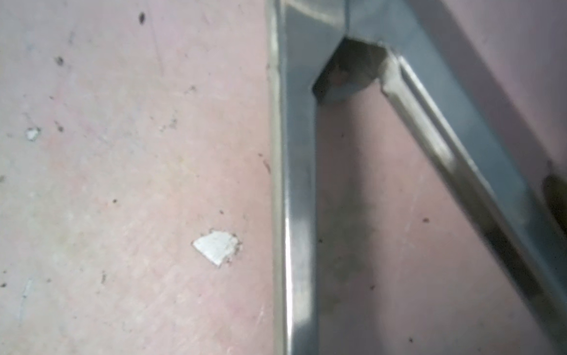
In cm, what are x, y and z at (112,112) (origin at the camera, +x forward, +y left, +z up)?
(9.5, 4.7, 1.6)

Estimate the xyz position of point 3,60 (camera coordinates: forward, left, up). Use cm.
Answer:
(9.9, 7.8, 2.9)

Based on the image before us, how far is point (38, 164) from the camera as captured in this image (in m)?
0.099

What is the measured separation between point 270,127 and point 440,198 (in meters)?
0.048

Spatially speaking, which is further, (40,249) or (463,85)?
(40,249)

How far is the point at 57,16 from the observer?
3.81 inches

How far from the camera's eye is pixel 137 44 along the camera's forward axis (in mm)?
94

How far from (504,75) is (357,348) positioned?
76 mm

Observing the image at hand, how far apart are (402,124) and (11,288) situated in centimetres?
12.4

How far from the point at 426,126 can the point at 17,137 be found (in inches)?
4.43

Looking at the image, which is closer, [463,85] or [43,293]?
[463,85]

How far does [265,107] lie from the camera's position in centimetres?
9.0

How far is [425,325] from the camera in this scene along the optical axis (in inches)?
3.37

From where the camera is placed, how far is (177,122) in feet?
0.306

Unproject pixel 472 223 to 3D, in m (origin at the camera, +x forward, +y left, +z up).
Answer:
(0.083, -0.049, -0.011)

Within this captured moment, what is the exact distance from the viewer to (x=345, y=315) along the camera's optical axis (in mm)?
88

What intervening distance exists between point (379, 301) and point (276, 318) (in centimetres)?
2.9

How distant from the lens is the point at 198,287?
93 millimetres

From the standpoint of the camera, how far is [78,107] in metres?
0.097

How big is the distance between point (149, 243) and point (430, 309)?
81mm
